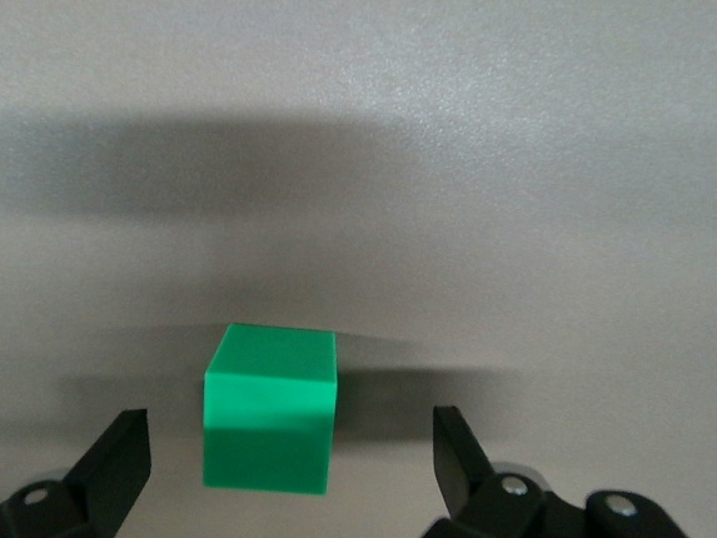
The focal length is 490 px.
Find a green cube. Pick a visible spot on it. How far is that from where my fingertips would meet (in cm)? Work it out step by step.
Where the fingertips would meet: pixel (291, 416), depth ≈ 16.4 cm
Green cube: pixel (272, 375), depth ≈ 12.9 cm
Forward = object depth - fingertip depth = 12.9 - 16.4 = -3.5 cm
Right of the fingertips ≈ -0.3 cm
Down from the fingertips ≈ -2.4 cm
Straight-line distance = √(forward² + right² + down²) = √((-3.5)² + (-0.3)² + (-2.4)²) = 4.3 cm
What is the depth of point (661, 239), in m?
0.147
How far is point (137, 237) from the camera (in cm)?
14.8
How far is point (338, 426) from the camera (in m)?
0.163
